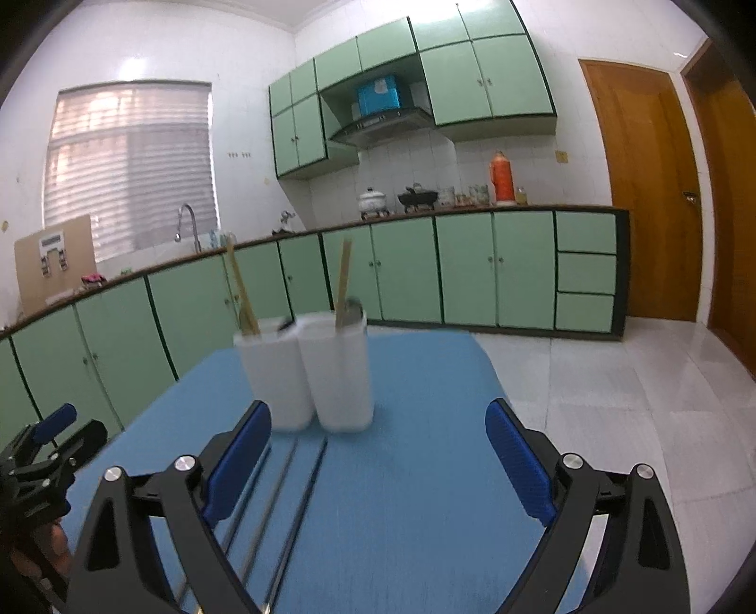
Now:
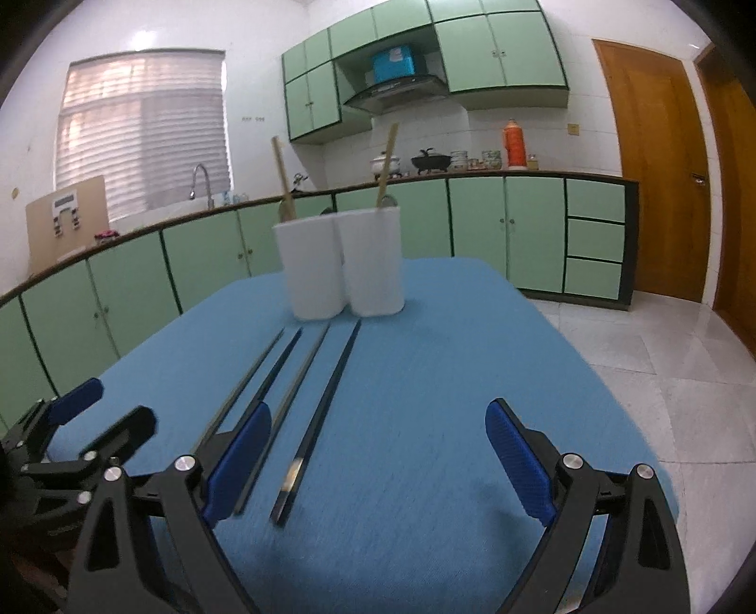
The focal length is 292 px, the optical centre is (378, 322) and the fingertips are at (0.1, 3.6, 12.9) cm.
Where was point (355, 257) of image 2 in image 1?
[318, 378]
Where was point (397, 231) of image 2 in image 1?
[362, 348]
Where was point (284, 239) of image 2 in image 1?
[246, 357]
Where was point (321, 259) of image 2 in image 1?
[285, 378]
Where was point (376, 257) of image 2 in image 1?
[340, 380]
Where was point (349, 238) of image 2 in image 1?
[311, 360]
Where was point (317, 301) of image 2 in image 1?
[285, 410]
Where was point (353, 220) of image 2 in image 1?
[314, 344]
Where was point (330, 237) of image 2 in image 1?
[293, 358]
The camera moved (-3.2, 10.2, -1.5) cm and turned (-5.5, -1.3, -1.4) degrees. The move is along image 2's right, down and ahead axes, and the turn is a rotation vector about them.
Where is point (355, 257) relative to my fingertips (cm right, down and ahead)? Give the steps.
In image 1: (318, 378)
Lens distortion: small
Without the rotation = (318, 378) rotated by (5.5, 1.3, 1.4) degrees = (325, 348)
Disparity in y = 348 − 257 = 91 px
Pixels from centre = 348 − 322 = 26 px
Depth = (focal length × move down − pixels from centre × move ahead) / disparity = (292 × 10.2 − 26 × (-1.5)) / 91 = (2978.4 − (-39)) / 91 = 3017.4 / 91 = 33.2 cm
Right of the camera ≈ -2.7 cm
Down from the camera ≈ -7.6 cm
From the fingertips = (right, down, depth) − fingertips = (-2.7, -7.6, 33.2) − (0.1, 3.6, 12.9) = (-2.8, -11.2, 20.3) cm
If I closed now, would that point be between the fingertips? no
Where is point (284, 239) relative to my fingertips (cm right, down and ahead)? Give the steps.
In image 1: (246, 357)
Lens distortion: too large to triangulate
Depth by eye ≈ 32.3 cm
Right of the camera ≈ -11.2 cm
Down from the camera ≈ -9.9 cm
From the fingertips = (right, down, depth) − fingertips = (-11.2, -9.9, 32.3) − (0.1, 3.6, 12.9) = (-11.3, -13.5, 19.4) cm
If I closed now, would that point be between the fingertips? no
